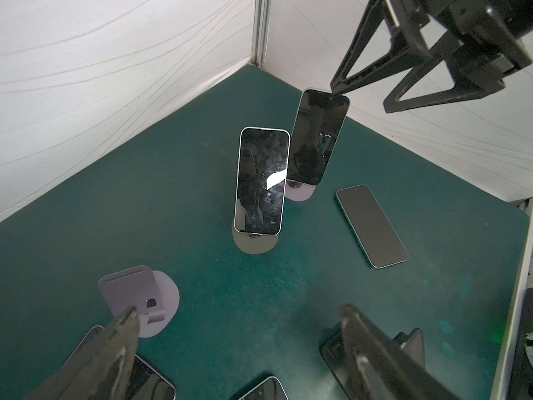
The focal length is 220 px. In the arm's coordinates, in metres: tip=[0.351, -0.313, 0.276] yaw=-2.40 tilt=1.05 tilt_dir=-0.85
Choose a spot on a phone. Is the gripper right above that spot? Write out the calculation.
Phone: pixel (384, 249)
Where the gripper would land: (234, 341)
Error right in the image ≈ 0.258 m
Error up in the image ≈ 0.128 m
Image right, in the arm's axes = (cos(yaw), sin(yaw)) = (cos(-2.40), sin(-2.40)) = (-0.737, -0.675)
Image up, in the arm's axes = (-sin(yaw), cos(yaw)) = (0.675, -0.737)
Move = error right · image right + error up · image up = 0.258 · (-0.737, -0.675) + 0.128 · (0.675, -0.737) = (-0.104, -0.268) m
Goal = tip + move = (0.351, -0.313) + (-0.104, -0.268) = (0.247, -0.581) m
Distance to move = √((-0.104)² + (-0.268)²) = 0.287 m
Lined up (within 0.02 m)? 0.287 ≥ 0.02, so no
